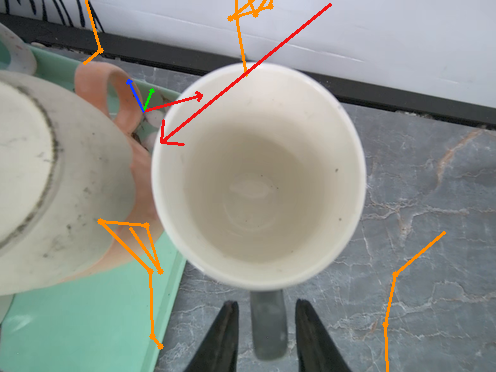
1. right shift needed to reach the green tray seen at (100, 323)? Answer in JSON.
{"result": false}
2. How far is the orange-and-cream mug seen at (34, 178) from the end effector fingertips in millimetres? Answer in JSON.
{"result_mm": 100}
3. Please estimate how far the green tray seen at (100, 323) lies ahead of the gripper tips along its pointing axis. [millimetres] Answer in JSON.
{"result_mm": 31}
